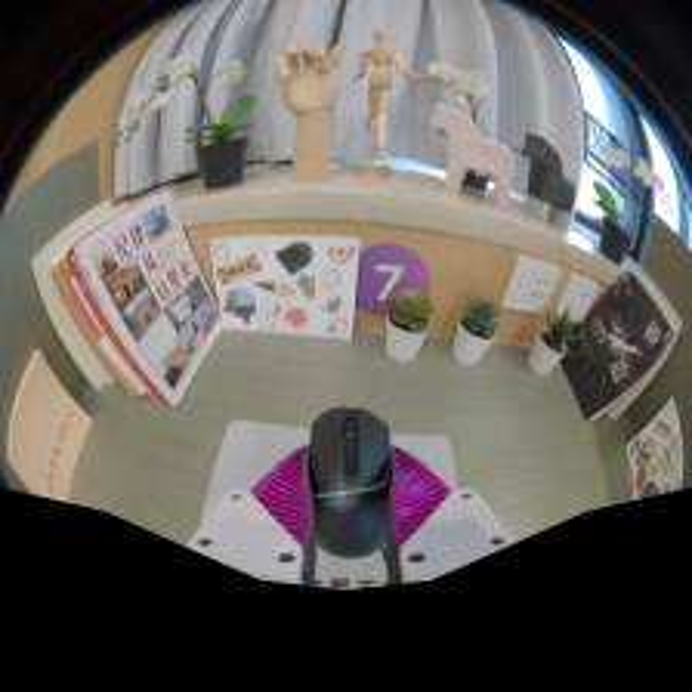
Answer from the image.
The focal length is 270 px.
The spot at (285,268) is 10.2 centimetres above the work surface.
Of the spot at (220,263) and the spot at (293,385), the spot at (293,385) is lower.
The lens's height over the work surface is 27.2 centimetres.
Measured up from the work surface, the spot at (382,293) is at 6.9 centimetres.
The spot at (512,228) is 19.8 centimetres above the work surface.
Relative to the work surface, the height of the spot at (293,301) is 5.4 centimetres.
